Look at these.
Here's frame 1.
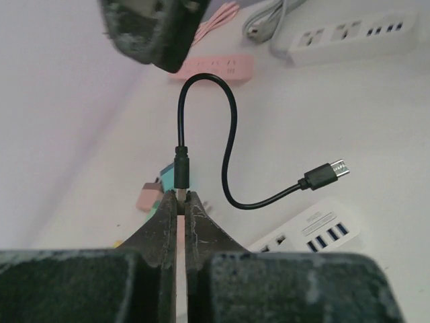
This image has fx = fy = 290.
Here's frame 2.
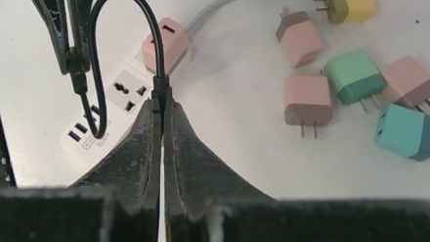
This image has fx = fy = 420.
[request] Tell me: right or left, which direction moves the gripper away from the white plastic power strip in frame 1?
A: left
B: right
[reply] A: left
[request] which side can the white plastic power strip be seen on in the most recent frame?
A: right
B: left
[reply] B: left
